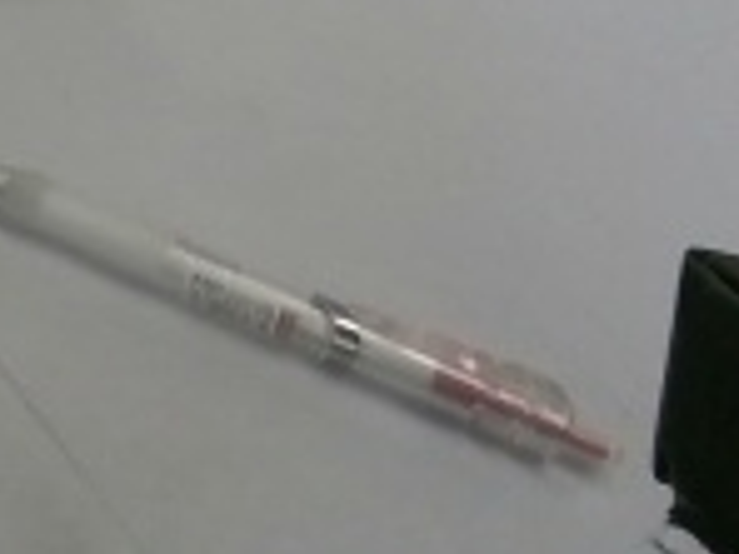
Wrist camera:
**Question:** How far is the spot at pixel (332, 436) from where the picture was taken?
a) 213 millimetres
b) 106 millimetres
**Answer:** a

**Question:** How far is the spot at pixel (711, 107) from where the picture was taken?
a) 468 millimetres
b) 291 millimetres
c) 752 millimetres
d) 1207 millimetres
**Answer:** b

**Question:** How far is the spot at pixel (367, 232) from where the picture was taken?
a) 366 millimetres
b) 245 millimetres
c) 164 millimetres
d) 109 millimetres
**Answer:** b

